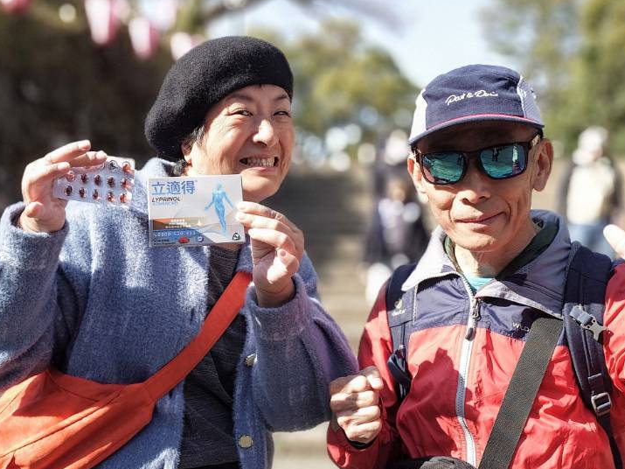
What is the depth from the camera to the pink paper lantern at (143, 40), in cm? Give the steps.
Edge pixels: (143, 16), (143, 58)
Actual size across the view ≈ 39.7 cm
Apparent size = 58 − 16 = 42 px
Focal length ≈ 980 px
Distance = focal length × actual size / apparent size = 980 × 39.7 / 42 = 926.3 cm
